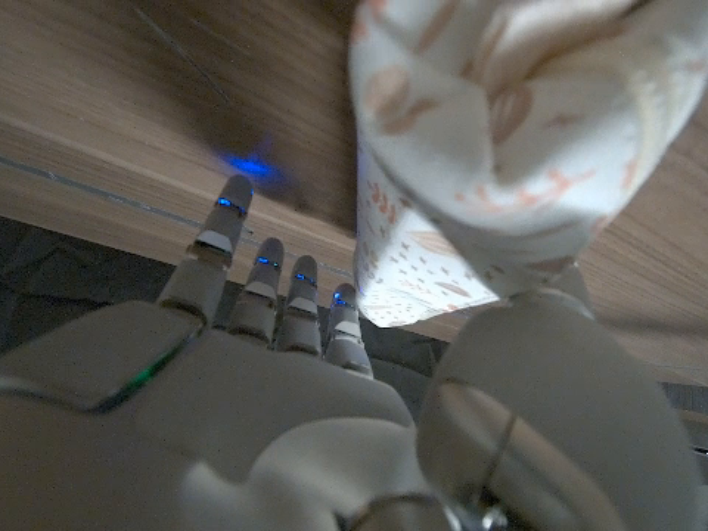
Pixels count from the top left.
> Of point (229,98) and point (406,369), which one is farther from the camera?
Point (406,369)
> What distance separates point (47,92) from point (652,204)?
25.8 centimeters
> Is point (47,92) or is point (652,204) the farther one from the camera?
Point (47,92)
> What's the range from the camera to point (235,64)?
10.9 centimeters
> camera to point (611,244) distance pls
16.2 centimeters
